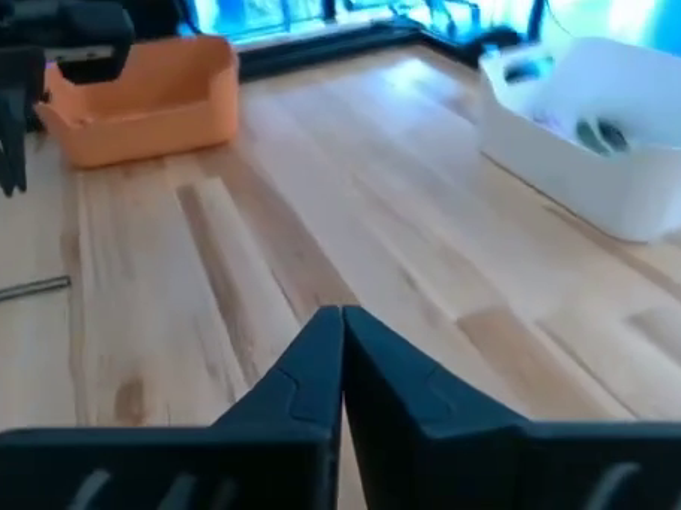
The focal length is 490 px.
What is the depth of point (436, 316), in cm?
30.9
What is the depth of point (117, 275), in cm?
36.5
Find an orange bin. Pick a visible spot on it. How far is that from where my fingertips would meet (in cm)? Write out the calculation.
Where the fingertips would meet: at (345, 324), depth ≈ 10.9 cm
Orange bin: at (165, 99), depth ≈ 59.1 cm
Ahead = object depth - fingertip depth = 59.1 - 10.9 = 48.2 cm
Right of the fingertips ≈ -17.3 cm
Down from the fingertips ≈ -19.3 cm
Total distance = sqrt(ahead^2 + right^2 + down^2) = sqrt(48.2^2 + (-17.3)^2 + (-19.3)^2) = 54.7 cm
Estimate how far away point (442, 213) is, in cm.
39.3
